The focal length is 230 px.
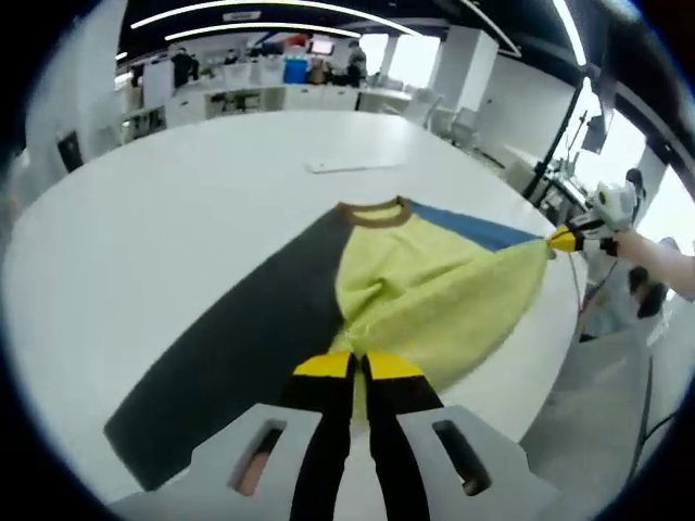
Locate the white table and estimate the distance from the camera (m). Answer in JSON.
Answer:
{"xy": [163, 206], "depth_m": 0.299}

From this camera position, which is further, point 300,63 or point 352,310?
point 300,63

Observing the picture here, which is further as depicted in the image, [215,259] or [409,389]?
[215,259]

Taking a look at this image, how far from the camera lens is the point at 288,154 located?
1.629 feet

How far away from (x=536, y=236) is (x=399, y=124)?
0.795m

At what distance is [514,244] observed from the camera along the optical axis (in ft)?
1.389

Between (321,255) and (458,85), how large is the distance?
4.468 metres

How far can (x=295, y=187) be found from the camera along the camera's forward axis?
1.317ft

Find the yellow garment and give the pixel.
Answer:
[434,297]

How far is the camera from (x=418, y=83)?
4120mm

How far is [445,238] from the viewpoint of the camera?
1.235 feet

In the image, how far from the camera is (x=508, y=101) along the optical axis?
317.7cm

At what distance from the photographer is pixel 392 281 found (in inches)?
10.35

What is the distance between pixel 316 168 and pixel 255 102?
13.528ft

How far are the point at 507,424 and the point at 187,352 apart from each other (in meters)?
0.357

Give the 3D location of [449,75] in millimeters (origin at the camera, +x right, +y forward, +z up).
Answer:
(1702, 3051, 3306)

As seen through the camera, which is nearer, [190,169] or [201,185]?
[201,185]

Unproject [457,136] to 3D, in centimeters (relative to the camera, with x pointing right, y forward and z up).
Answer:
(156.6, 300.2, 183.5)

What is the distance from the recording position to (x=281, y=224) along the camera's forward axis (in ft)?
1.068
